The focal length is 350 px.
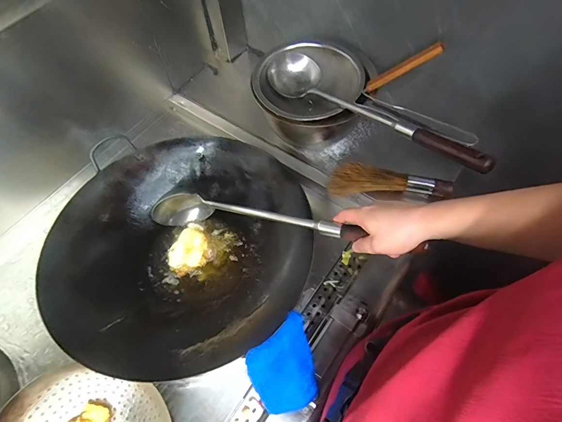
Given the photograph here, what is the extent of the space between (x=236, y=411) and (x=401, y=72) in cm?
75.1

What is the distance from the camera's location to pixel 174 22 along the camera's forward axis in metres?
1.010

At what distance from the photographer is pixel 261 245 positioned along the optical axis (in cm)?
74.6

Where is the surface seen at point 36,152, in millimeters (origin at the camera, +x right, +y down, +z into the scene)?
(-814, -193, 1147)

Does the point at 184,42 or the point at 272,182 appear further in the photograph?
the point at 184,42

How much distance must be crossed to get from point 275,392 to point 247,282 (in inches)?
10.27

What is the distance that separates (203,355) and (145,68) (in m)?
0.902

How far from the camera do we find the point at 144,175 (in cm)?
78.2

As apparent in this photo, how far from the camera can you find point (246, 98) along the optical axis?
1042 mm

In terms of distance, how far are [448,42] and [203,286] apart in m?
0.731

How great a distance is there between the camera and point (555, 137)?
78.2 cm

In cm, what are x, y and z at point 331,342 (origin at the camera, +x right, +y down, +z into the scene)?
(9.2, 23.8, 62.8)

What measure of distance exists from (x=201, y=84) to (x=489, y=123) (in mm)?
808

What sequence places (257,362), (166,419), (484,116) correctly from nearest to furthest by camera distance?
(257,362) < (166,419) < (484,116)

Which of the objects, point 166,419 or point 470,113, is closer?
point 166,419

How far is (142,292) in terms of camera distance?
2.315ft

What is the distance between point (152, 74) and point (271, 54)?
43.9 cm

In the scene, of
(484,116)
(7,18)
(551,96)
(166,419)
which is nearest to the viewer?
(166,419)

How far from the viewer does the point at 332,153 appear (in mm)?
892

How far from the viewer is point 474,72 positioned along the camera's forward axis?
30.46 inches

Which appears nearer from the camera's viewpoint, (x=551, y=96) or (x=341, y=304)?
(x=341, y=304)

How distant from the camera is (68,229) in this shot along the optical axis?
67.6cm

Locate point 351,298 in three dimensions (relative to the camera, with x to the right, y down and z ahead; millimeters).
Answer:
(142, 175, 694)
